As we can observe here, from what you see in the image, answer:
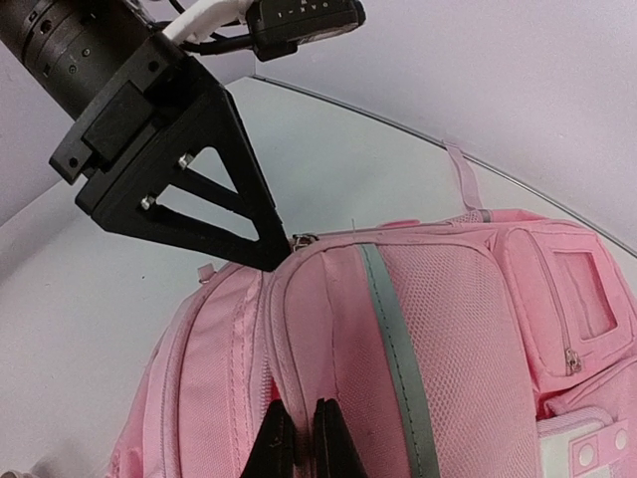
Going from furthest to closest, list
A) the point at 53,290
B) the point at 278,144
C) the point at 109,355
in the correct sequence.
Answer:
the point at 278,144 → the point at 53,290 → the point at 109,355

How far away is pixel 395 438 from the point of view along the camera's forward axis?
99 millimetres

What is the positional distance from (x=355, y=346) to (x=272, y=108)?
0.53 meters

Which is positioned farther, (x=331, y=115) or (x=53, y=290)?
(x=331, y=115)

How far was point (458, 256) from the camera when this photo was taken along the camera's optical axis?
0.598 ft

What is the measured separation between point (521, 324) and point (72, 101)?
10.41 inches

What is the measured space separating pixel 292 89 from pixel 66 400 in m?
0.64

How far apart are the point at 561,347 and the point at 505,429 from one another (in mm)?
91

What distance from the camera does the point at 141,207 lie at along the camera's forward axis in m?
0.12

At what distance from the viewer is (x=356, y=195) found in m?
0.42

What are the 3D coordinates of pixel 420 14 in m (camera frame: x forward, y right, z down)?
(0.433, 0.168, -0.347)

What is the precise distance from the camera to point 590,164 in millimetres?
402

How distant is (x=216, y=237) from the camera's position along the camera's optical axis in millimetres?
139

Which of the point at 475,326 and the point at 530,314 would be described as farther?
the point at 530,314

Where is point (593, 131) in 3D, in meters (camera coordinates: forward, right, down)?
(0.372, 0.418, -0.160)

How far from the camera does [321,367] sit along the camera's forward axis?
103mm

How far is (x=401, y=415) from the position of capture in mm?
105
